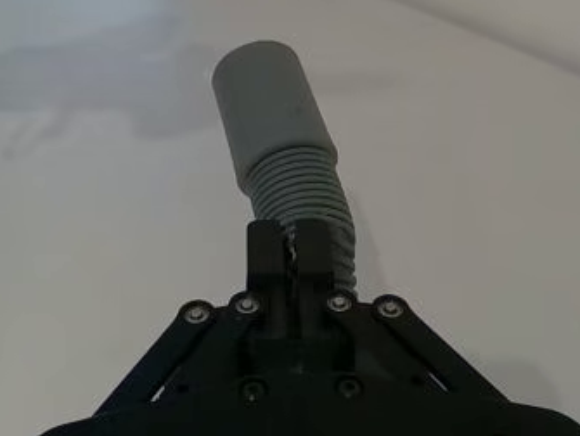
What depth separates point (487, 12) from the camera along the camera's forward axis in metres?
0.488

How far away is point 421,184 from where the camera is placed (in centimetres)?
35.9

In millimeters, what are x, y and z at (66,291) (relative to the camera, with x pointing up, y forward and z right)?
(-35, 331, -108)

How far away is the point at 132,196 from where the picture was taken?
0.384 metres

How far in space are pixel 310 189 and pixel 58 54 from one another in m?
0.433

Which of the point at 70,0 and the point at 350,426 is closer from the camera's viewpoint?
the point at 350,426

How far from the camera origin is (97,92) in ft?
1.575

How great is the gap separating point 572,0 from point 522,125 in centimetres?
10.0

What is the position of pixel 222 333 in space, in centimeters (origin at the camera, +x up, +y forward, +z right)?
(-2.4, 14.5, -1.4)

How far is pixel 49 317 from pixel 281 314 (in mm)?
202

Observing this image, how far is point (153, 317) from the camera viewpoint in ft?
1.020

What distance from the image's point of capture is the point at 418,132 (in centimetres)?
39.4

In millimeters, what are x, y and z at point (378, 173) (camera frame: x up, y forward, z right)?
(25, 370, 47)

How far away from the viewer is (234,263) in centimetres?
33.4

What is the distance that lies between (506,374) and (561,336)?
0.029 meters

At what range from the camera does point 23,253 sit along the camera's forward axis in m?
0.356

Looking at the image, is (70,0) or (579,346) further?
(70,0)

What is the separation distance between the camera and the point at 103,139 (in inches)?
17.02

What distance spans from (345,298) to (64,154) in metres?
0.317

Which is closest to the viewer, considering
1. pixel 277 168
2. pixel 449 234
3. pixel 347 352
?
pixel 347 352

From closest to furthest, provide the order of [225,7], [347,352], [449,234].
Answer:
[347,352] → [449,234] → [225,7]

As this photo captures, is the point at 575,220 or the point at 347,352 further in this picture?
the point at 575,220

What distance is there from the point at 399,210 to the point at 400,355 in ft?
0.697
